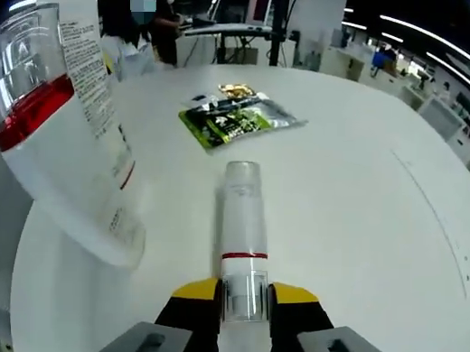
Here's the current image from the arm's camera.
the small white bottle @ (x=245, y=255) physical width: 1 inch
